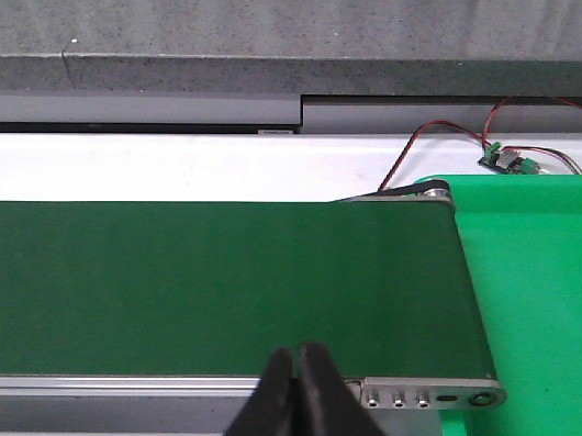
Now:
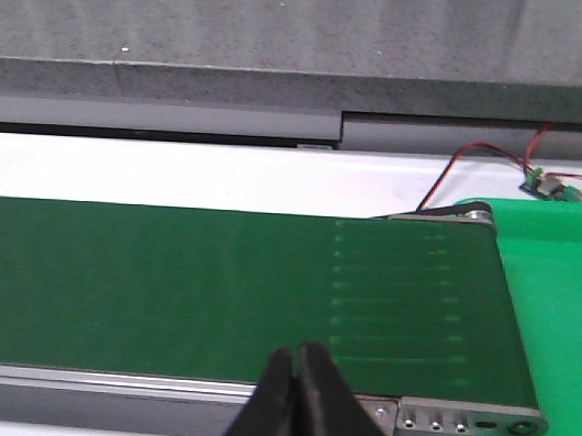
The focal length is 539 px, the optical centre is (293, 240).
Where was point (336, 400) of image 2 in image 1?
on the gripper
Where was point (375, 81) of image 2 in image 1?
[331, 63]
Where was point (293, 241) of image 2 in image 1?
[255, 229]
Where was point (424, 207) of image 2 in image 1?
[385, 187]
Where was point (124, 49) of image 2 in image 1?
[73, 41]
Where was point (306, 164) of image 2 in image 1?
[268, 149]
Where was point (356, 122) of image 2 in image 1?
[316, 105]
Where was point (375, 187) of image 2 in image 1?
[337, 169]
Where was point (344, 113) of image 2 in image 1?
[303, 97]
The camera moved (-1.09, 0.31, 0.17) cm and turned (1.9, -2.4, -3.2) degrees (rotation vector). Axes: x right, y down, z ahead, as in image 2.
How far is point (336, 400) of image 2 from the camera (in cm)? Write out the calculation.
In image 1: it moves with the camera, so can't triangulate
Estimated depth ≈ 8.8 cm
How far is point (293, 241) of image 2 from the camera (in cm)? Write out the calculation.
In image 1: (255, 229)
Lens distortion: small
Corrected for the turn = (255, 229) rotated by (-1.9, 2.4, 3.2) degrees = (278, 245)
Parallax in x = 278 − 293 = -15 px
Pixels from centre = 278 − 293 = -15 px
Depth = (focal length × move right − pixels from centre × move ahead) / parallax = (539 × (-1.09) − (-15) × 0.17) / (-15) = (-587.51 − (-2.55)) / (-15) = -584.96 / (-15) = 39.0 cm
